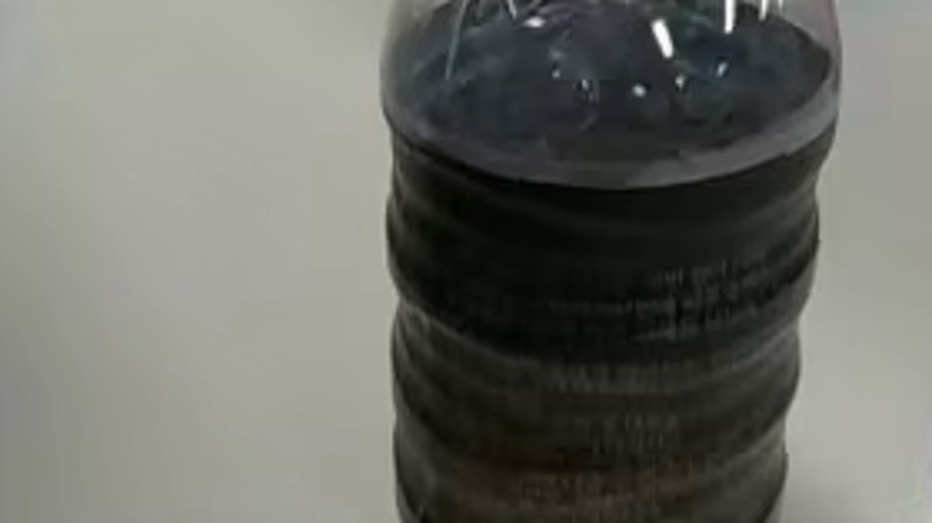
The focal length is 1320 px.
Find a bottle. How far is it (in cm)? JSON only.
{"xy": [617, 214], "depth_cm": 17.3}
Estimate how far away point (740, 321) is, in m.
0.186
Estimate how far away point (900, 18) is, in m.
0.495
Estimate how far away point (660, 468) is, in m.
0.194
